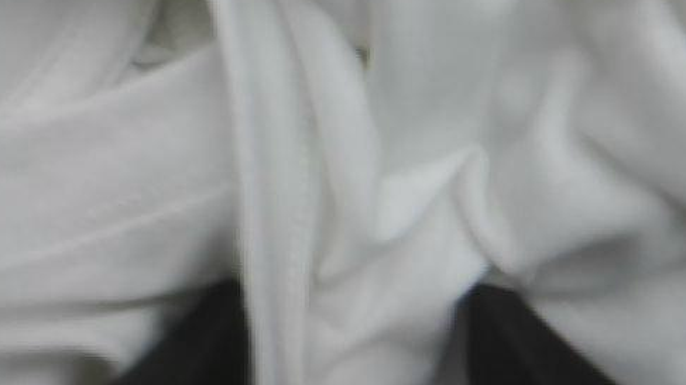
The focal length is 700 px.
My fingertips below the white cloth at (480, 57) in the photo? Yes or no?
yes
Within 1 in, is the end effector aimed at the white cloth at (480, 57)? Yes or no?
no
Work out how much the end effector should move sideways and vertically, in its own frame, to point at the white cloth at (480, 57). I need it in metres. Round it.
right 0.02 m, up 0.05 m
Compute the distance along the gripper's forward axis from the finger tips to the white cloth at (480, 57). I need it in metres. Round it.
about 0.01 m
